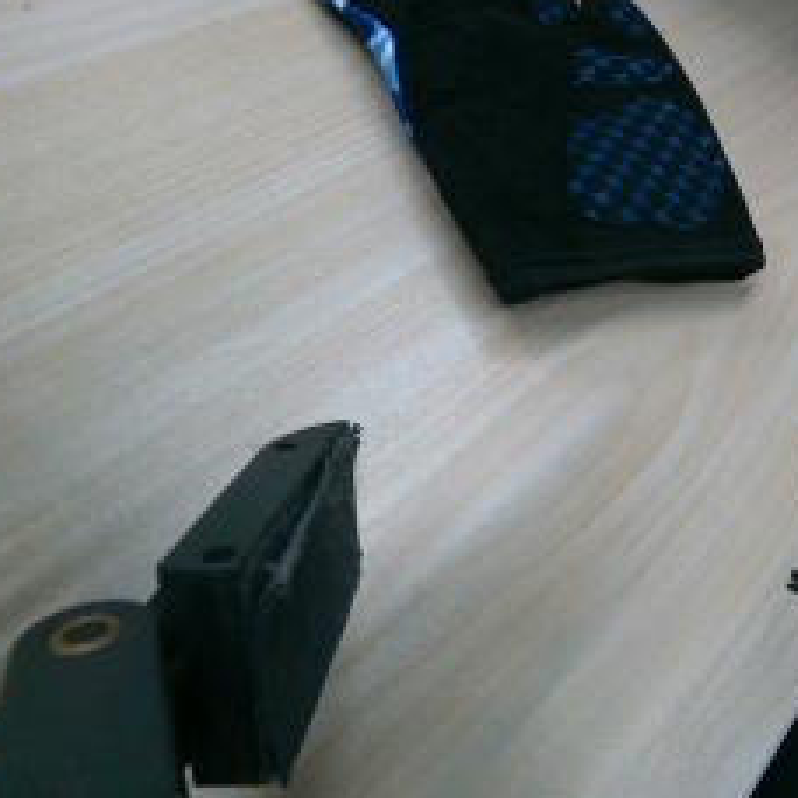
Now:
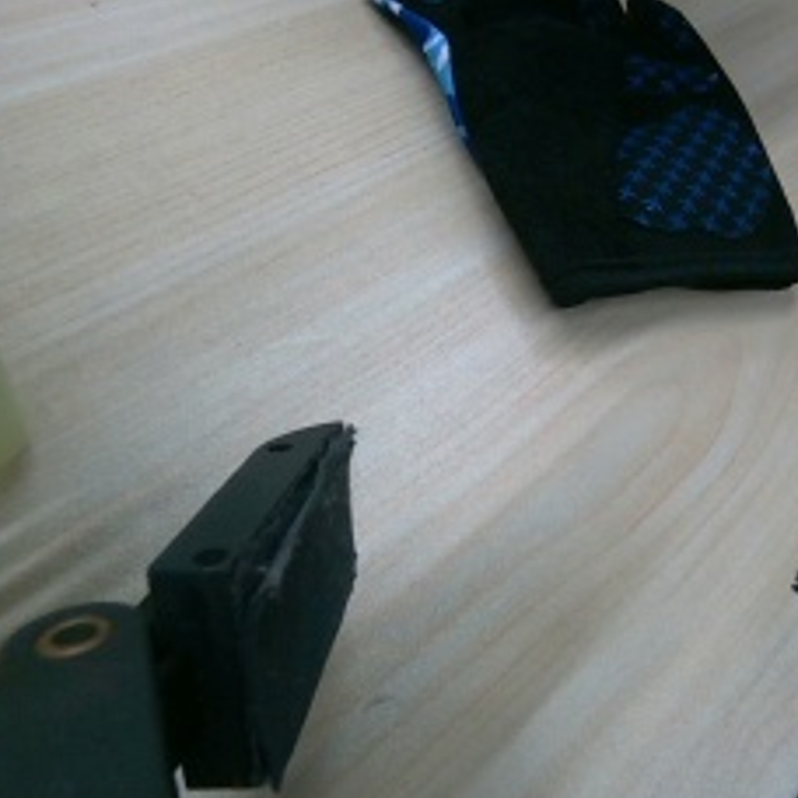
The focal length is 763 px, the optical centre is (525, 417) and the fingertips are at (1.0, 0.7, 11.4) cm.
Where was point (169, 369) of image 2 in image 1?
[104, 377]
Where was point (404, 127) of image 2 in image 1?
[350, 126]
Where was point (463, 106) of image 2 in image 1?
[409, 102]
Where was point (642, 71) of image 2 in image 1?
[593, 64]
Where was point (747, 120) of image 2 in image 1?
[701, 111]
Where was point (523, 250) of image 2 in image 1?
[470, 247]
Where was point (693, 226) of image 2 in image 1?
[645, 219]
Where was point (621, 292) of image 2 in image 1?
[571, 287]
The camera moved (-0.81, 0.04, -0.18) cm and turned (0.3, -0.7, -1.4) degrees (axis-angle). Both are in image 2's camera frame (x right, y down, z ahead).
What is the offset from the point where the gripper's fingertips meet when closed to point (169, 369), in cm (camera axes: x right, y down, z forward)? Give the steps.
In image 1: (104, 377)
Lens distortion: small
Without the rotation = (104, 377) rotated by (-0.3, 0.7, 1.4) degrees = (117, 371)
Disparity in x = 117 - 169 = -52 px
Pixels from centre = 117 - 525 = -408 px
Depth = (focal length · move right - pixels from centre · move ahead) / disparity = (763 · (-0.81) - (-408) · (-0.18)) / (-52) = (-618.03 - 73.44) / (-52) = -691.47 / (-52) = 13.3 cm
Right of the camera = (x - centre x) · depth / focal length = (169 - 525) · 13.3 / 763 = -6.2 cm
Down from the camera = (y - centre y) · depth / focal length = (369 - 417) · 13.3 / 763 = -0.8 cm
Offset = (right, down, depth) - fingertips = (-6.2, -0.8, 13.3) - (1.0, 0.7, 11.4) = (-7.2, -1.5, 1.9) cm
If I closed now, would that point be between the fingertips? no
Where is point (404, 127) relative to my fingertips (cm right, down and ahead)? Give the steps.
In image 1: (350, 126)
Lens distortion: small
Without the rotation = (350, 126) rotated by (-0.3, 0.7, 1.4) degrees = (367, 127)
Disparity in x = 367 - 404 = -37 px
Pixels from centre = 367 - 525 = -158 px
Depth = (focal length · move right - pixels from centre · move ahead) / disparity = (763 · (-0.81) - (-158) · (-0.18)) / (-37) = (-618.03 - 28.44) / (-37) = -646.47 / (-37) = 17.5 cm
Right of the camera = (x - centre x) · depth / focal length = (404 - 525) · 17.5 / 763 = -2.8 cm
Down from the camera = (y - centre y) · depth / focal length = (127 - 417) · 17.5 / 763 = -6.7 cm
Offset = (right, down, depth) - fingertips = (-2.8, -6.7, 17.5) - (1.0, 0.7, 11.4) = (-3.8, -7.4, 6.1) cm
If I closed now, would that point be between the fingertips? no
